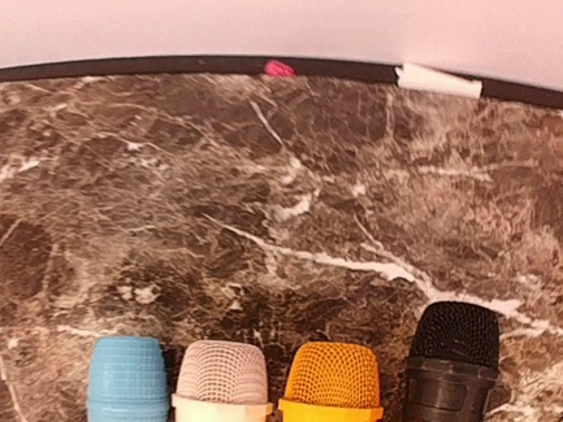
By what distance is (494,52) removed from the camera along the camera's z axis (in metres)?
0.287

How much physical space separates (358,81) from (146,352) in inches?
9.32

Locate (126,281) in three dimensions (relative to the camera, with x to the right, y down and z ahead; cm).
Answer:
(-9.7, 4.3, 26.6)

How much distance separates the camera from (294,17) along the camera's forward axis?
0.992 feet

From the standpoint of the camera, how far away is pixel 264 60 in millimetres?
338

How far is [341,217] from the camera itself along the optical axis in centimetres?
26.4

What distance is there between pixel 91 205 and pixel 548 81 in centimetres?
35.3

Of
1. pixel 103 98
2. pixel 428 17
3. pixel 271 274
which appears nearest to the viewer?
pixel 271 274

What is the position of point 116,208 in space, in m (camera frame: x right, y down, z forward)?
(-0.112, -0.003, 0.288)

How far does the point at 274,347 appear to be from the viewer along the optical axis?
239mm

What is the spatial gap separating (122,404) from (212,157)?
0.166 meters

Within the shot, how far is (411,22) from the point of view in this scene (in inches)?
11.19

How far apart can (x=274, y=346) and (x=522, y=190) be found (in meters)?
0.181

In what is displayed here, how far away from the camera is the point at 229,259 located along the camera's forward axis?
263 millimetres

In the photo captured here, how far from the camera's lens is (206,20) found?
31.6 cm

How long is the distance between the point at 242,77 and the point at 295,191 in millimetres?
103

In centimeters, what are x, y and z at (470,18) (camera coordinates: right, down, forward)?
(12.8, -13.2, 26.7)

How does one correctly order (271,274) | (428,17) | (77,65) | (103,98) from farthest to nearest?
(77,65) > (103,98) > (428,17) > (271,274)

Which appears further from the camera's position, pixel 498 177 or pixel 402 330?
pixel 498 177

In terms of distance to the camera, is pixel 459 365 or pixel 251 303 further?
pixel 251 303

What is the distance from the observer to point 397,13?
0.915 ft

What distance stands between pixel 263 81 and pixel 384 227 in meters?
0.138

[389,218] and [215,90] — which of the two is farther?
[215,90]
